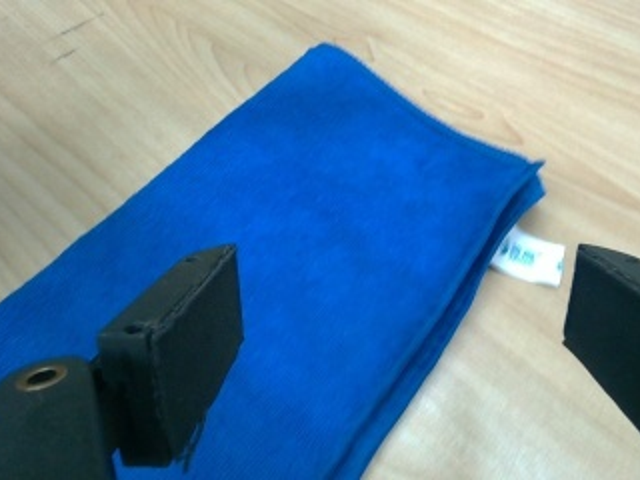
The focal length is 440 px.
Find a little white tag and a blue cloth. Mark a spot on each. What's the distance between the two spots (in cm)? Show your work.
Little white tag: pixel (529, 257), depth ≈ 19.0 cm
Blue cloth: pixel (367, 205), depth ≈ 20.1 cm
Offset in the image plane ≈ 7.5 cm
Depth offset = 20.1 − 19.0 = 1.1 cm
Total distance = √(offset in the image plane² + depth offset²) = √(7.5² + 1.1²) = 7.6 cm
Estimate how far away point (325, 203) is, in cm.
20.2
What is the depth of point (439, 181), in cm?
20.4
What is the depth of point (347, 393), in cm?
16.1
